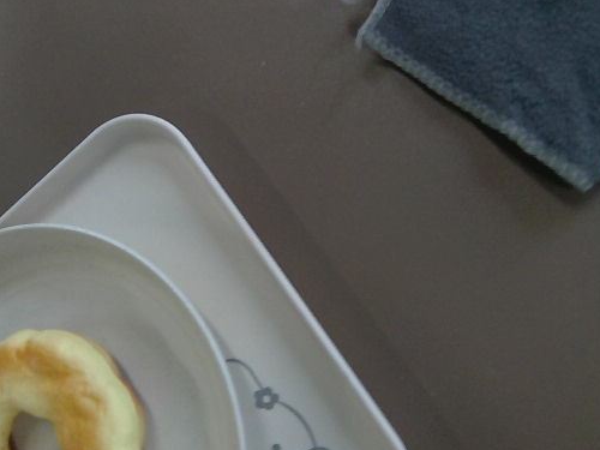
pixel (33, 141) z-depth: 11.4 inches
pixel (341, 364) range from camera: 8.8 inches
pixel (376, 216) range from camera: 9.3 inches
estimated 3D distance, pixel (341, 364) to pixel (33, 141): 7.9 inches
